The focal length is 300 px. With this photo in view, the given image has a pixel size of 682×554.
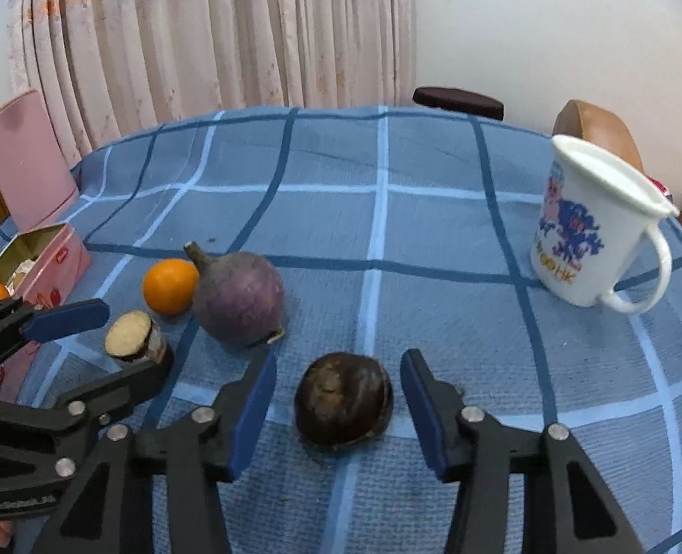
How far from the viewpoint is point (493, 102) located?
61.09 inches

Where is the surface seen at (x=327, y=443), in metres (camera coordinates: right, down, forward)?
(-0.005, 0.064, 0.105)

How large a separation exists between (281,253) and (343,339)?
0.086 m

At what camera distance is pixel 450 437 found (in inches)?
2.68

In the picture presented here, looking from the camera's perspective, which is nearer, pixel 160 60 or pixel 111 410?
pixel 111 410

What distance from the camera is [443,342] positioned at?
15.5 cm

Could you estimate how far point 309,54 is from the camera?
49.49 inches

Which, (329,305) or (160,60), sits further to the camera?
(160,60)

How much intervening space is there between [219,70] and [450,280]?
51.88 inches

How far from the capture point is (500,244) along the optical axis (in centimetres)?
21.6

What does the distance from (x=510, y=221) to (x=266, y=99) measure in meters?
1.332

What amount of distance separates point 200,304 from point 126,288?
11.2cm

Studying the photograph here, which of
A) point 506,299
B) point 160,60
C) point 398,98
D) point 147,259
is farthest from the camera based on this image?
point 398,98

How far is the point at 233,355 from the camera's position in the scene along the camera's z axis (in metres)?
0.154

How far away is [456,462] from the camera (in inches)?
2.37

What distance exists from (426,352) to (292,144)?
0.257 m

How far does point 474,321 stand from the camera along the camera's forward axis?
6.47 inches

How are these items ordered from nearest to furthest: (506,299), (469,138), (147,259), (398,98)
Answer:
(506,299)
(147,259)
(469,138)
(398,98)

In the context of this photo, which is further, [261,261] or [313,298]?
[313,298]

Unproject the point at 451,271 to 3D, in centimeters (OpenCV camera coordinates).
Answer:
(7.4, -0.4, 19.5)

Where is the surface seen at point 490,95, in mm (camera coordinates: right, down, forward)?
(1142, -1385, 1795)

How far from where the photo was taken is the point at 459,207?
0.806 ft

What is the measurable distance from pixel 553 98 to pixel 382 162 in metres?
2.251
